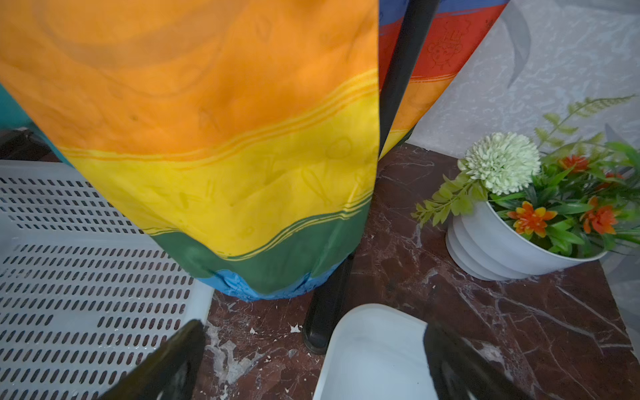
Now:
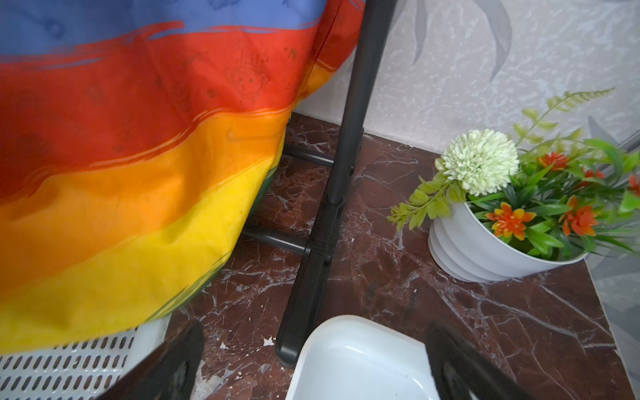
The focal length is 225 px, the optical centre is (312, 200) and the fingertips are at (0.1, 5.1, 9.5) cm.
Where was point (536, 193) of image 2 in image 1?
[556, 194]
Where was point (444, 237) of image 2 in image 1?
[464, 235]
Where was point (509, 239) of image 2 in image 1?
[530, 237]
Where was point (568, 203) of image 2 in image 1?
[589, 202]
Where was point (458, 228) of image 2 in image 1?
[479, 225]
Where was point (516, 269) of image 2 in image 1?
[536, 266]
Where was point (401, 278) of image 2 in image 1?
[420, 274]
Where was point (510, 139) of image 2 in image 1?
[532, 142]
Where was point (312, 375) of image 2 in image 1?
[340, 361]
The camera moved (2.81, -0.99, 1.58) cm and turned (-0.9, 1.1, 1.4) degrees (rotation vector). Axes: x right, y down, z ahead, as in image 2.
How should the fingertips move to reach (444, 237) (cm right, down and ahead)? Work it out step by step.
In image 1: (464, 235)
Lens distortion: small
Without the rotation = (464, 235) rotated by (0.9, -1.1, -1.4) degrees = (458, 227)
Shift in x = 458 - 444 = 14 px
Pixels from centre = 458 - 312 = 146 px
Depth = (focal length * move right - pixels from centre * move ahead) / shift = (225 * 2.81 - 146 * 1.58) / 14 = (632.25 - 230.68) / 14 = 401.57 / 14 = 28.7 cm
Right of the camera ≈ 17.0 cm
Down from the camera ≈ 4.4 cm
Offset = (right, down, depth) - fingertips = (17.0, 4.4, 28.7) - (0.1, 5.1, 9.5) = (16.9, -0.7, 19.2) cm
Between the fingers? no
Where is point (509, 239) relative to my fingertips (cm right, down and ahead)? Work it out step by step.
In image 1: (530, 237)
Lens distortion: small, but non-square pixels can throw off triangulation
Estimated depth ≈ 22.4 cm
Right of the camera ≈ 19.7 cm
Down from the camera ≈ 3.6 cm
Offset = (right, down, depth) - fingertips = (19.7, 3.6, 22.4) - (0.1, 5.1, 9.5) = (19.6, -1.5, 12.9) cm
Between the fingers? no
